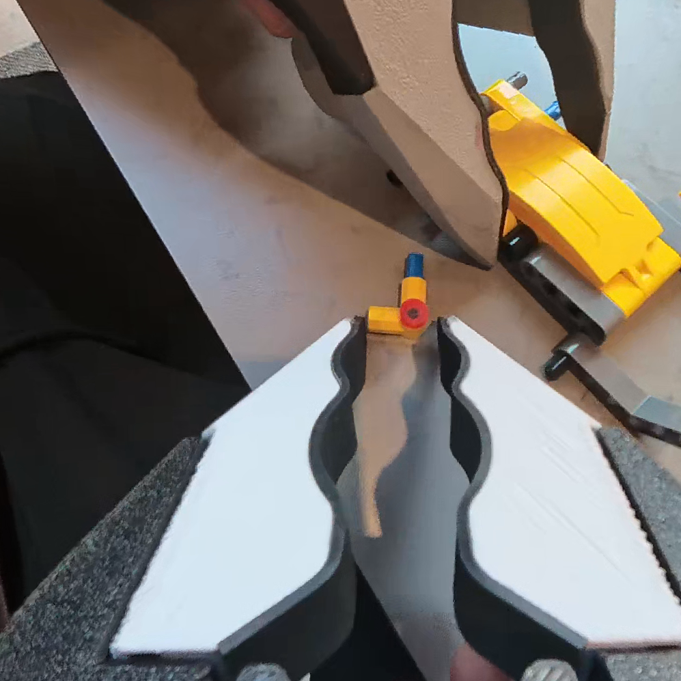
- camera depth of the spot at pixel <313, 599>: 67 mm.
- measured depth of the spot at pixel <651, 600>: 61 mm.
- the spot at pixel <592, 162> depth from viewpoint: 145 mm.
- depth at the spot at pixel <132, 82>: 183 mm.
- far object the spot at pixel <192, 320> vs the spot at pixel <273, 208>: The spot at pixel <192, 320>.
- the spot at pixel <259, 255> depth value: 165 mm.
